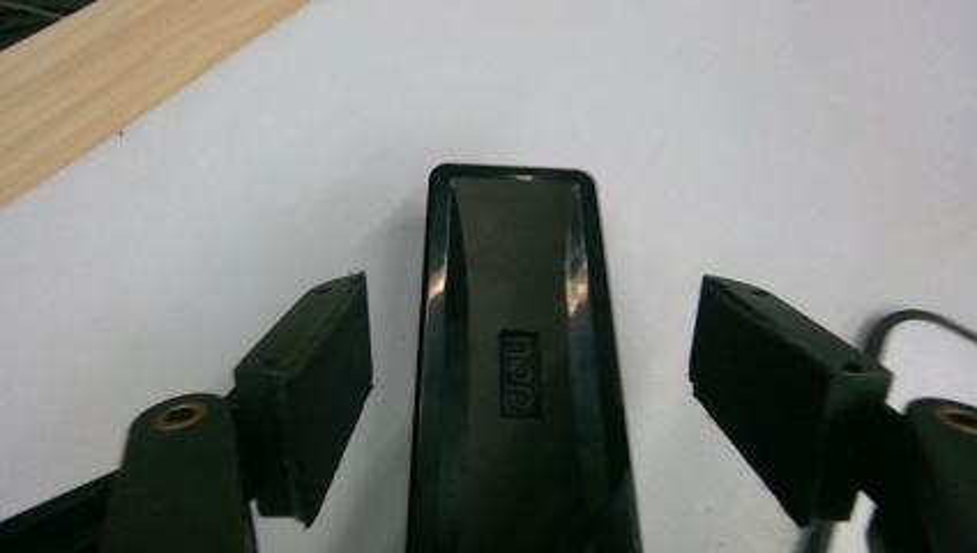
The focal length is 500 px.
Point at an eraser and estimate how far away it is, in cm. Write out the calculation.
Location: (519, 369)
Edge pixels: (420, 359), (616, 359)
Apparent span = 616 - 420 = 196 px
True span ~ 4.1 cm
Depth = focal length * true span / apparent span = 500 * 4.1 / 196 = 10.5 cm
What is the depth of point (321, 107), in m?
0.189
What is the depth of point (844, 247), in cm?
18.0
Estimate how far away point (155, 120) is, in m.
0.180
